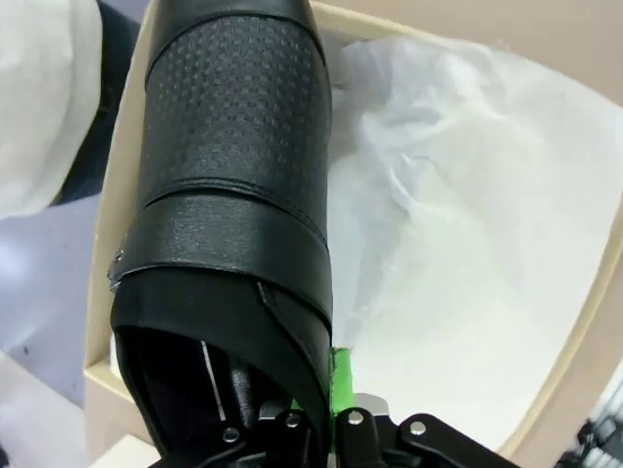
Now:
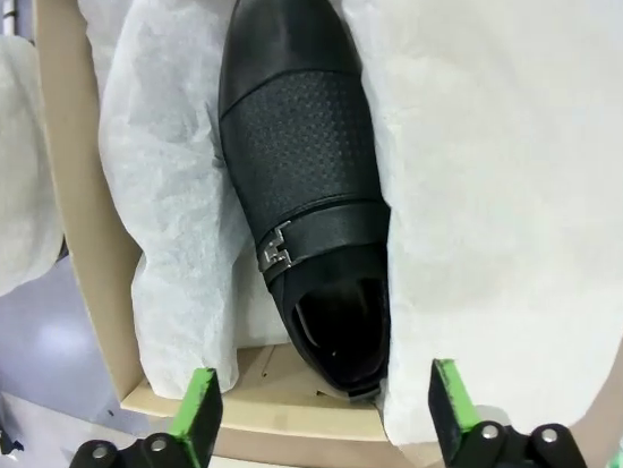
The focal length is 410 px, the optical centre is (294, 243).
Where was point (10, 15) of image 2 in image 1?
out of view
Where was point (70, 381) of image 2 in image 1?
out of view
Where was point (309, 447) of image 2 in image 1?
hidden
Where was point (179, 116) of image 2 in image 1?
hidden
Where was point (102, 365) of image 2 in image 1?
[33, 302]
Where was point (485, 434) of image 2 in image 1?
on the gripper
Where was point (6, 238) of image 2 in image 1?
[12, 181]
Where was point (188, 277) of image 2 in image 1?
hidden
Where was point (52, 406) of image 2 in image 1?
out of view
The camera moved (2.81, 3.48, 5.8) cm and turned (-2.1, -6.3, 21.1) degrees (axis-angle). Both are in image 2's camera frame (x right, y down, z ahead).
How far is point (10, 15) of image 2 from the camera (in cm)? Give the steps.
Match in image 1: out of view, so can't triangulate
Depth by eye ≈ 121.0 cm
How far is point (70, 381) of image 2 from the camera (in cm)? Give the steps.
Match in image 1: out of view, so can't triangulate
Depth by eye ≈ 197.1 cm
